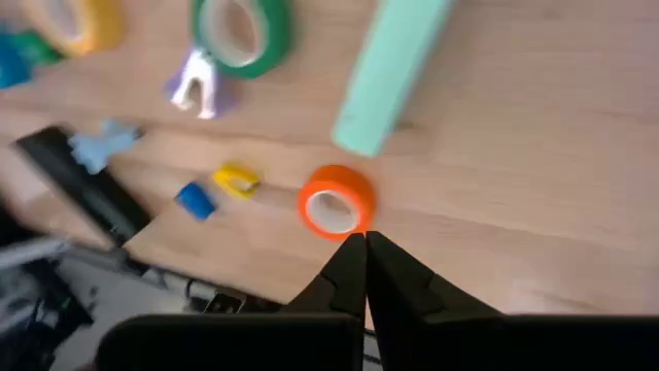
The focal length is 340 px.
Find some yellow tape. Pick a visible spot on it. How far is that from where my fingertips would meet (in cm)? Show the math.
Where the fingertips would meet: at (364, 244), depth ~ 10.9 cm
Yellow tape: at (78, 24), depth ~ 26.7 cm
Forward = object depth - fingertip depth = 26.7 - 10.9 = 15.8 cm
Right of the fingertips ~ -21.5 cm
Down from the fingertips ~ -15.0 cm
Distance = sqrt(forward**2 + right**2 + down**2) = sqrt(15.8**2 + (-21.5)**2 + (-15.0)**2) = 30.6 cm
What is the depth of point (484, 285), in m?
0.292
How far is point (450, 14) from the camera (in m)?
0.183
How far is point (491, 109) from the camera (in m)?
0.205
